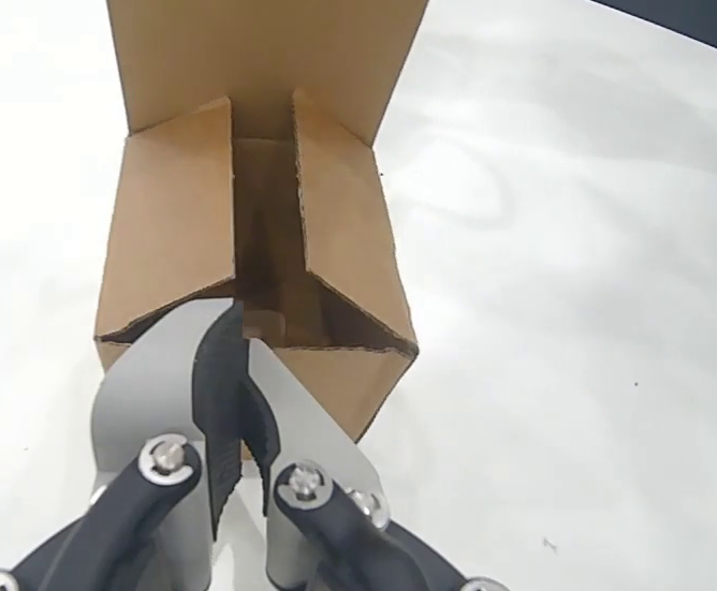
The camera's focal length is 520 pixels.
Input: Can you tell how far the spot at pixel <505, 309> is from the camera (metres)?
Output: The depth is 0.267 metres.
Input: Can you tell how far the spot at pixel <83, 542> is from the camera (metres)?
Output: The depth is 0.063 metres.
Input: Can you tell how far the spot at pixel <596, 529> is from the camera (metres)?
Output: The depth is 0.206 metres.
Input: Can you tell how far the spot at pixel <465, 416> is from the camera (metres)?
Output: The depth is 0.223 metres.
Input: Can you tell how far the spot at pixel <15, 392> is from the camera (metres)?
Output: The depth is 0.176 metres.
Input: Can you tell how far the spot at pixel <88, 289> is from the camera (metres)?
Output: The depth is 0.214 metres.
